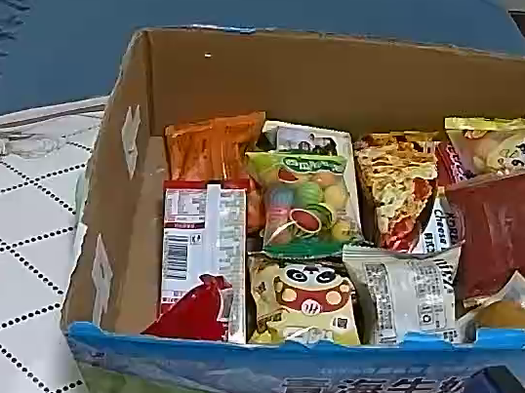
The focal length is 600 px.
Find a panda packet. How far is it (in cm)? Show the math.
Pixel: (298, 300)
Endpoints: (251, 299), (354, 300)
Size in pixels = √((354 − 251)² + (300 − 299)²) = 103 px
Actual size ≈ 6.3 cm
Depth = focal length × actual size ÷ size in pixels = 600 × 6.3 ÷ 103 = 36.7 cm
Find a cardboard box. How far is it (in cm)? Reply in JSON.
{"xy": [195, 71], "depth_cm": 44.4}
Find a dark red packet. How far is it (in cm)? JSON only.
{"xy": [499, 208], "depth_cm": 36.5}
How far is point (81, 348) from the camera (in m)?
0.271
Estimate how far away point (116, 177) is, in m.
0.382
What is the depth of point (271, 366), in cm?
27.1
